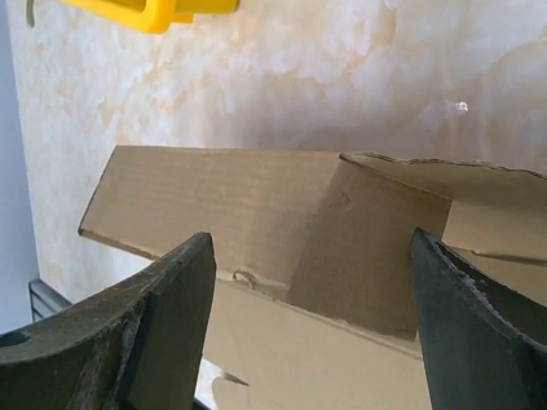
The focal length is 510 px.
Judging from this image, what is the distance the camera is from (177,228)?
0.209 m

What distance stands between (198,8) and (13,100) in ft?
2.036

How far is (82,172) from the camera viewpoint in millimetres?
583

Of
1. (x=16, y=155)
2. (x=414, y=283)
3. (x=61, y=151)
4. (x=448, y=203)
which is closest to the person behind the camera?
(x=414, y=283)

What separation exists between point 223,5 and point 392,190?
0.198 metres

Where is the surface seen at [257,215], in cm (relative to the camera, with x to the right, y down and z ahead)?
(-0.5, 0.3, 17.4)

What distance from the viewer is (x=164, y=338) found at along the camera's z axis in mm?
103

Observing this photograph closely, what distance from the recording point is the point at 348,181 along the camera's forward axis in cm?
15.5

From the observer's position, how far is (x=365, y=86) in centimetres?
24.2

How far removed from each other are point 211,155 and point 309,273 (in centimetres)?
8.0

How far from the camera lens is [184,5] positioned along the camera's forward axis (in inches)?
11.12

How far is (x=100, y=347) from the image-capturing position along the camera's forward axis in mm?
76

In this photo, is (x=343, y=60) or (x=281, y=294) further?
(x=343, y=60)

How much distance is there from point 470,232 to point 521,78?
6.3 cm

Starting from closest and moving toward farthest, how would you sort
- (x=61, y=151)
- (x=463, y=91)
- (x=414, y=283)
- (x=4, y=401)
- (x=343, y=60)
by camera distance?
(x=4, y=401)
(x=414, y=283)
(x=463, y=91)
(x=343, y=60)
(x=61, y=151)

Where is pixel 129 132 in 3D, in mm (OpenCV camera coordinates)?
(-128, -66, 467)

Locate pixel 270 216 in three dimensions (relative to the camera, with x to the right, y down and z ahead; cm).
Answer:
(-0.1, 0.4, 16.9)

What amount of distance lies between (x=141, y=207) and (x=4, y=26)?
2.272 feet

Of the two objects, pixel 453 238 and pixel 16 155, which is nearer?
pixel 453 238

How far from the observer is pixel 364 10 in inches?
9.24

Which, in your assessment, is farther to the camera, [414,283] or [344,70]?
[344,70]

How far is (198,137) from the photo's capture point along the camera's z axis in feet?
1.230

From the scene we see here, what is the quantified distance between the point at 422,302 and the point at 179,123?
0.974 feet
